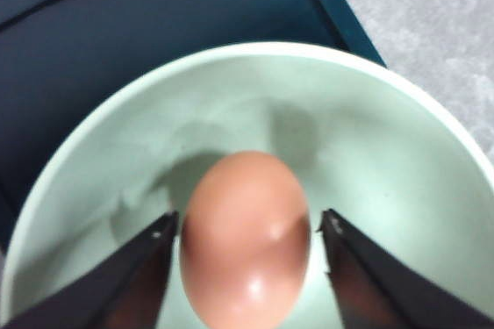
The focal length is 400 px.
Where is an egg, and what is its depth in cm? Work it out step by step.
Pixel: (245, 243)
Opposite edges: (180, 241), (309, 248)
Apparent size = √((309 − 180)² + (248 − 241)²) = 129 px
Physical size ≈ 3.8 cm
Distance = focal length × physical size ÷ apparent size = 400 × 3.8 ÷ 129 = 11.8 cm
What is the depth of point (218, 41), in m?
0.16
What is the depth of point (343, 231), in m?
0.11
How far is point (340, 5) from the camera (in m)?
0.16
